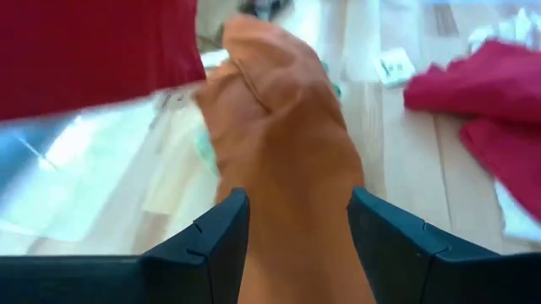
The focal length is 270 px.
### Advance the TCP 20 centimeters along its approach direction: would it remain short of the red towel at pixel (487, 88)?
No.

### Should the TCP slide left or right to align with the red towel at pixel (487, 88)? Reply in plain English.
For the red towel at pixel (487, 88), it's right.

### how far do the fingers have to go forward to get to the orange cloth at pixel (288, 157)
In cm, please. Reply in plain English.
Roughly 8.9 centimeters ahead of the tips.

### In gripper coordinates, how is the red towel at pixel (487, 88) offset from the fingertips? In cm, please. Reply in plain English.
Go 14.7 centimeters to the right, 3.4 centimeters up and 10.8 centimeters forward.

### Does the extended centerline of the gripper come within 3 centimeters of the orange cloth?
Yes.

